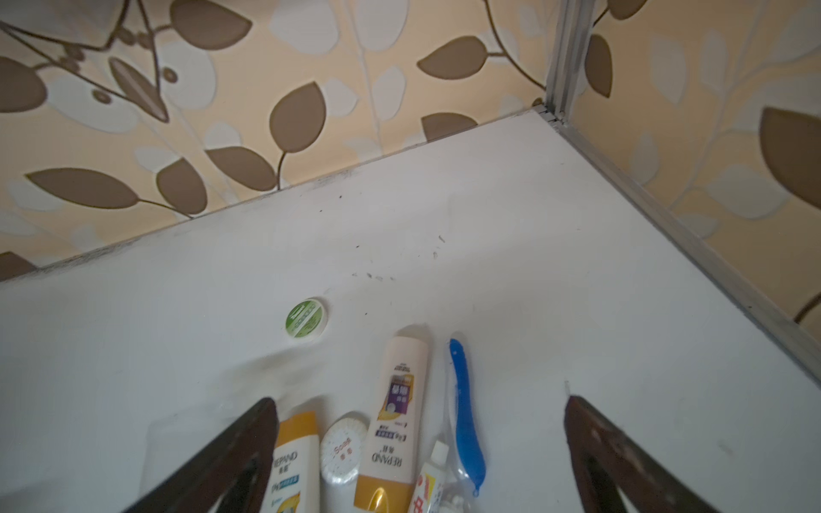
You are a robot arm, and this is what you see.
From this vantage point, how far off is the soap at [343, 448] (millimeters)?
Somewhere near 250 mm.
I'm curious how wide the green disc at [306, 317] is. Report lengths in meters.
Looks like 0.051 m.
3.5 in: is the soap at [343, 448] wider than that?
no
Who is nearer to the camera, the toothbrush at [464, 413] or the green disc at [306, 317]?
The toothbrush, I think.
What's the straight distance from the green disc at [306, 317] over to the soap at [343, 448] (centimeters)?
They're about 13.7 cm apart.
